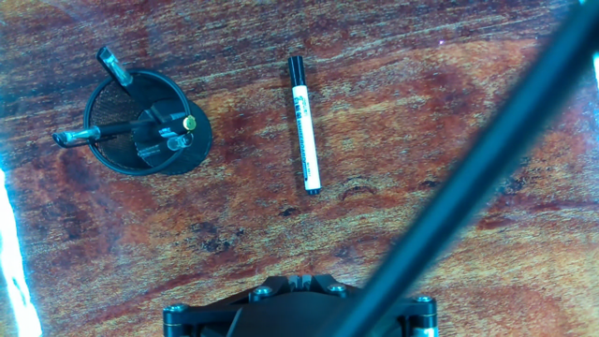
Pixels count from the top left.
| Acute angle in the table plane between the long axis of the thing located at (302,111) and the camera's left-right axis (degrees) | 83 |
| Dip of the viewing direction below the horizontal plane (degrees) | 87 |
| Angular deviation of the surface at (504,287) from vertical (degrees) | 90 |
